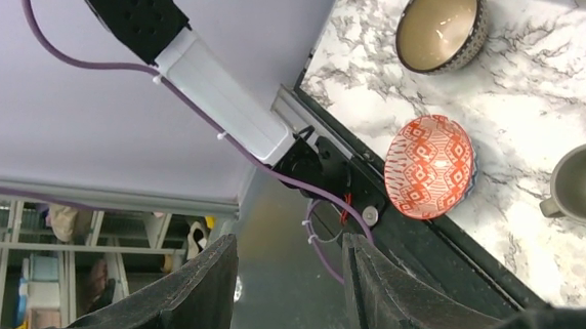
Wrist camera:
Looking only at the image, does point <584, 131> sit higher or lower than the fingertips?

higher

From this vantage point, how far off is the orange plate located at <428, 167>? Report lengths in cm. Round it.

49 cm

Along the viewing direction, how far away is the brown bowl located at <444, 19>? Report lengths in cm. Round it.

49 cm

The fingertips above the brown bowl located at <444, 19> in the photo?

no

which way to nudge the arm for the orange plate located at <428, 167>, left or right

right

